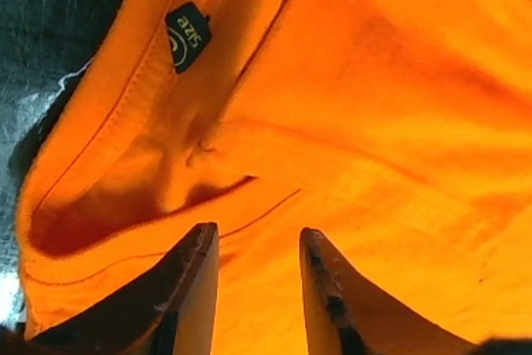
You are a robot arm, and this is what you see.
I'm trying to tell which is farther from the camera, the small dark label or the orange cloth. Tell me briefly.
Answer:
The orange cloth is deeper.
Let's figure out how wide the small dark label is. Tell me briefly.
Answer:
roughly 12 mm
